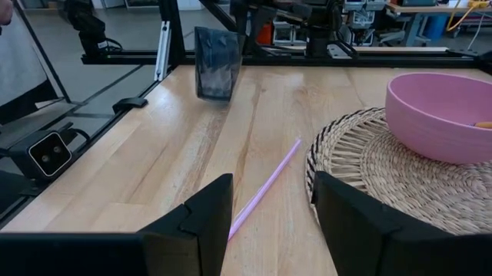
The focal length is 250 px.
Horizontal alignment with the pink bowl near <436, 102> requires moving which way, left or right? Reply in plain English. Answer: right
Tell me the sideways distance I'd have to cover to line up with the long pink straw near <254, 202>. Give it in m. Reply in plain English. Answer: Best guess: 0.004 meters to the left.
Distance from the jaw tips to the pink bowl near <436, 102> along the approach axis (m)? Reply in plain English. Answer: Roughly 0.256 meters.
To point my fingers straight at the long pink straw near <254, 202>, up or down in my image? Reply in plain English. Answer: Should be down.
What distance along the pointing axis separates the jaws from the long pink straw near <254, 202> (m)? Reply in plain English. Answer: 0.131 meters forward.
